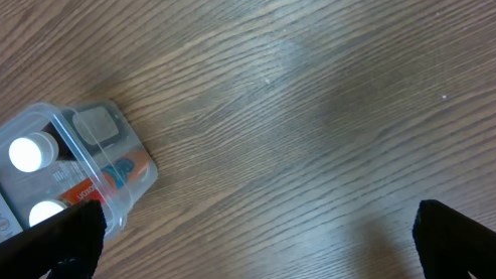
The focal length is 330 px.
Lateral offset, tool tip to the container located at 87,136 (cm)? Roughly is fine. Left: 16 cm
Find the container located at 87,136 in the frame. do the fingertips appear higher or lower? Lower
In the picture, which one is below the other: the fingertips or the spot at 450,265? The spot at 450,265
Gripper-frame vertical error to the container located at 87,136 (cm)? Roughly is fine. Down: 9 cm
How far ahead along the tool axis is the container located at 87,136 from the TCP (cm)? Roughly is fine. 19 cm
